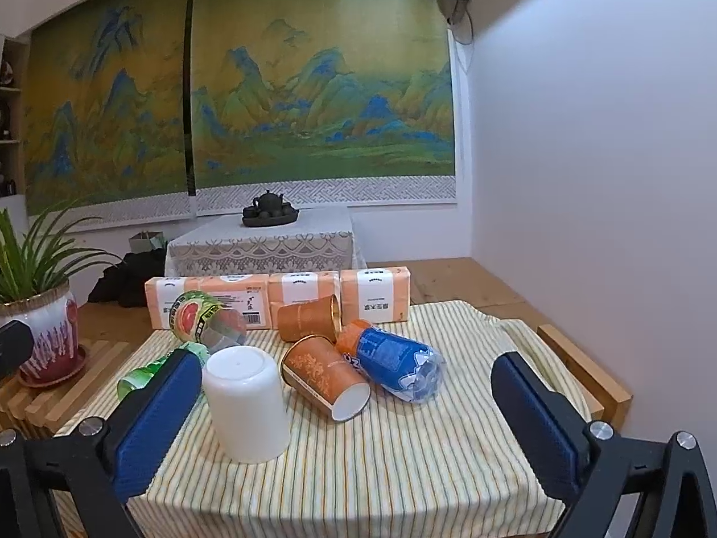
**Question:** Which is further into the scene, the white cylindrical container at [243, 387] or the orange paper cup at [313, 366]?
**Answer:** the orange paper cup

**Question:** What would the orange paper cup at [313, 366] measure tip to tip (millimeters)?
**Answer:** 103 mm

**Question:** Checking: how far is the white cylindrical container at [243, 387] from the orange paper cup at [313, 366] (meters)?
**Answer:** 0.101 m

